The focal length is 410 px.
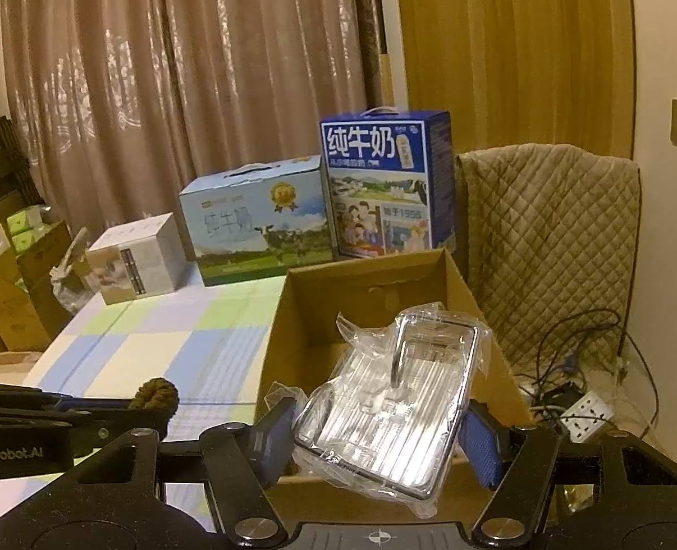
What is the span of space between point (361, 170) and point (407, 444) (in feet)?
2.164

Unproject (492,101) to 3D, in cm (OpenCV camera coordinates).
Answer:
(28.9, -34.2, 73.3)

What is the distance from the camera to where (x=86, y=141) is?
163.3cm

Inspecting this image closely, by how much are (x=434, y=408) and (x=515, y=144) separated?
2.539 ft

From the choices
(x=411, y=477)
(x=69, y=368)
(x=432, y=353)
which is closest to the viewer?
(x=411, y=477)

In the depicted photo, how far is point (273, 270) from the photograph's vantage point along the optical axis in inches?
32.17

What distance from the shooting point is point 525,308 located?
2.750 ft

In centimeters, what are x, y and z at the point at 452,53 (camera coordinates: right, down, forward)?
(20.4, -42.4, 70.0)

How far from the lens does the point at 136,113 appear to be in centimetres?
158.3

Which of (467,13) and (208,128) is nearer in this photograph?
(467,13)

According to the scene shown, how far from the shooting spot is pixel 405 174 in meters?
0.688

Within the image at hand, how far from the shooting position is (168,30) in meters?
1.396

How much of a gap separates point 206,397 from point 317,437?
0.464 meters

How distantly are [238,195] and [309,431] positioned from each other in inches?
26.33

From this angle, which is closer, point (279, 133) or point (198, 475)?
point (198, 475)

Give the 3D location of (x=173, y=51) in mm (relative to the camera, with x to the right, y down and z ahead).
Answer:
(-678, -901, 1437)

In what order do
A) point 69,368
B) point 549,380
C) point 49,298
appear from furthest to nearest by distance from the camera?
1. point 49,298
2. point 549,380
3. point 69,368

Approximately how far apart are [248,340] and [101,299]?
0.465 meters

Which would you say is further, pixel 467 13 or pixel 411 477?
pixel 467 13

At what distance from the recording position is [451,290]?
522 mm

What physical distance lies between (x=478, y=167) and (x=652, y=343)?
1.766ft

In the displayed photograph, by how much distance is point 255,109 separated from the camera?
5.182ft

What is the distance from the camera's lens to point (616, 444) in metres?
0.072
